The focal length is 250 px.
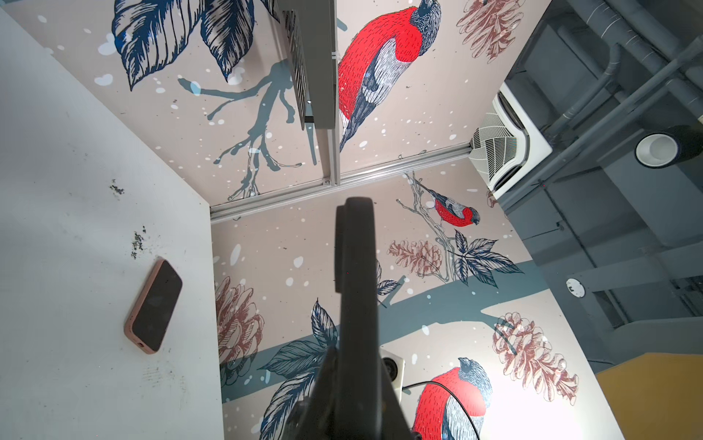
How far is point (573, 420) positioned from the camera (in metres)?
0.624

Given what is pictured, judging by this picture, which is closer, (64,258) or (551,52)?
(64,258)

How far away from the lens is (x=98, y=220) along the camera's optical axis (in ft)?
1.215

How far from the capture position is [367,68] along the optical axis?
563 millimetres

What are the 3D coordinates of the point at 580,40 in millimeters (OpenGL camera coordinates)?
(1634, 1153, -1750)

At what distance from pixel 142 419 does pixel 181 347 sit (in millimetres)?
132

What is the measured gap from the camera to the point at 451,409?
2.061ft

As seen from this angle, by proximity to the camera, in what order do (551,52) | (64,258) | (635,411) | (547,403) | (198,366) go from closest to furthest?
(64,258) < (198,366) < (547,403) < (635,411) < (551,52)

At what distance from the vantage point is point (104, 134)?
42.2 cm

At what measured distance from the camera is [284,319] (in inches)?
27.98

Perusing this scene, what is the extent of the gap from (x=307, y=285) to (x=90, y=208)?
505 millimetres

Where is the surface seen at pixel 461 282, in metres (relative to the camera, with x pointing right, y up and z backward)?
(0.333, -0.190, -0.741)

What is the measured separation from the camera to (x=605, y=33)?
1.397 metres

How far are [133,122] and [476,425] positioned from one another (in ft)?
3.322

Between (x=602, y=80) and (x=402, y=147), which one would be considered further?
(x=602, y=80)

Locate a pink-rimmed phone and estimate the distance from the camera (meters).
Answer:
(154, 306), 0.428 meters

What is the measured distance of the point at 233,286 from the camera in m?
0.750

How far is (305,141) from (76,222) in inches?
19.07
